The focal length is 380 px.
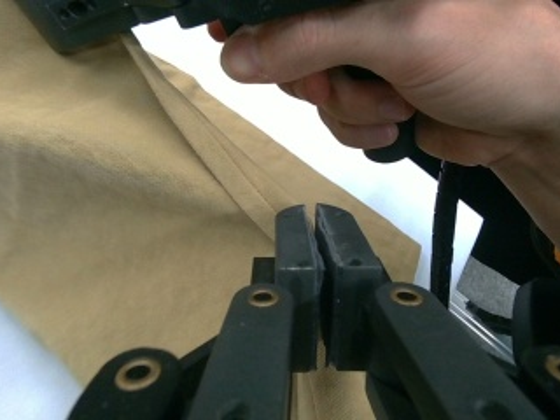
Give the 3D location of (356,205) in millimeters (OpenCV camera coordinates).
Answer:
(57, -3, 283)

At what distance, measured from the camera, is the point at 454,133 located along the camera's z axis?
147 mm

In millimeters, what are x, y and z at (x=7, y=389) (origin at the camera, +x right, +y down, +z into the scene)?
(-116, 76, 159)

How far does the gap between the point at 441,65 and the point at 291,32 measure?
1.83 inches

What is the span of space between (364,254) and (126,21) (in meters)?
0.105

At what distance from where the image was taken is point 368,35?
0.110 metres

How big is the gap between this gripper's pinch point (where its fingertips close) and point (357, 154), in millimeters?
237

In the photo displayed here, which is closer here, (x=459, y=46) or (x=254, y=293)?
(x=254, y=293)

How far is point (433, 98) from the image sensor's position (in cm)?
12.5

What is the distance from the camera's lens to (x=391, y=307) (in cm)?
6.8

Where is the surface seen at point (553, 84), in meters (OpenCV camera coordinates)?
(0.088, -0.040, 0.121)

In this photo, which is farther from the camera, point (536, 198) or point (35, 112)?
point (536, 198)

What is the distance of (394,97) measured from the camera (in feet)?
0.462

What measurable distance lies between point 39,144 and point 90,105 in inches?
0.98

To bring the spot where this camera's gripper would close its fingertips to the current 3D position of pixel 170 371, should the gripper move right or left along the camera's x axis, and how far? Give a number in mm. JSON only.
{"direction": "left", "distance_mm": 27}

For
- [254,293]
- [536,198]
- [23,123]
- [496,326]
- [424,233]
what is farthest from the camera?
[496,326]

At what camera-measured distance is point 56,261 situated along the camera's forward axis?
0.589 feet

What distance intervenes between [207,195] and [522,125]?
12.0cm

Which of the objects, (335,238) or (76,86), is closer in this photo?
(335,238)

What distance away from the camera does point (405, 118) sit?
14.8cm

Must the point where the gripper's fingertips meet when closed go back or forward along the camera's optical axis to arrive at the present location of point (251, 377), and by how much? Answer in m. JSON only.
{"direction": "back", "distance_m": 0.060}

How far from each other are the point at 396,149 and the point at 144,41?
245 millimetres

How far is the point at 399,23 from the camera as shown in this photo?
108mm

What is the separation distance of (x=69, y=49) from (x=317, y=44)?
89 mm

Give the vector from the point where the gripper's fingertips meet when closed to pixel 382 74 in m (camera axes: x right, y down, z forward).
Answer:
(0.023, -0.050, 0.009)

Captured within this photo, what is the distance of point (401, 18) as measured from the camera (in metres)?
0.108

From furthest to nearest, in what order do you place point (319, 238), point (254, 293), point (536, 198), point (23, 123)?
point (536, 198), point (23, 123), point (319, 238), point (254, 293)
